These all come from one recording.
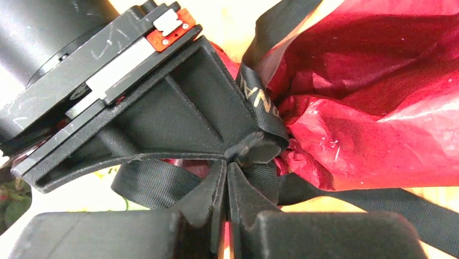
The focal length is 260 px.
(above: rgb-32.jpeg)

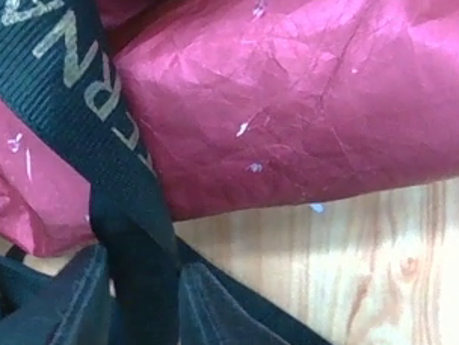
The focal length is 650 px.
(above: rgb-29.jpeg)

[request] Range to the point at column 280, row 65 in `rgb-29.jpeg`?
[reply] That's 4.5 in.
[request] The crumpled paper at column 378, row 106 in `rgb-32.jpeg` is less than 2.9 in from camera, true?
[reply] No
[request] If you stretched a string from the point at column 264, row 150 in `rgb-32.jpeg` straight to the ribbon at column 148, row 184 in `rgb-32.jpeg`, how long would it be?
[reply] Roughly 2.6 in in a straight line.
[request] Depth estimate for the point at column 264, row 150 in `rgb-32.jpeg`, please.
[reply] It's 5.8 in away.
